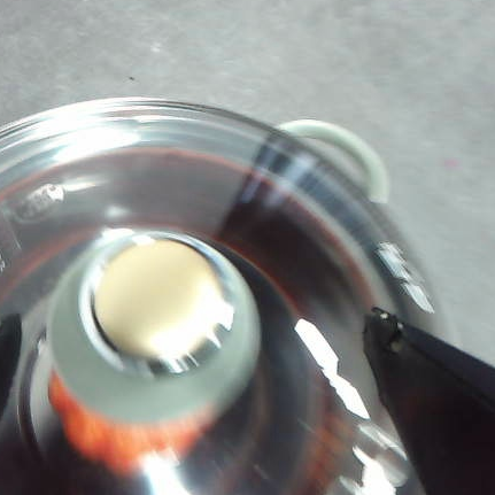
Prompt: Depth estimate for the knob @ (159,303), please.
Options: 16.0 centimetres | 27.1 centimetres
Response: 16.0 centimetres

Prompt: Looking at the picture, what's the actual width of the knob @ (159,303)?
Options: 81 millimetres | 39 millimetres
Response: 39 millimetres

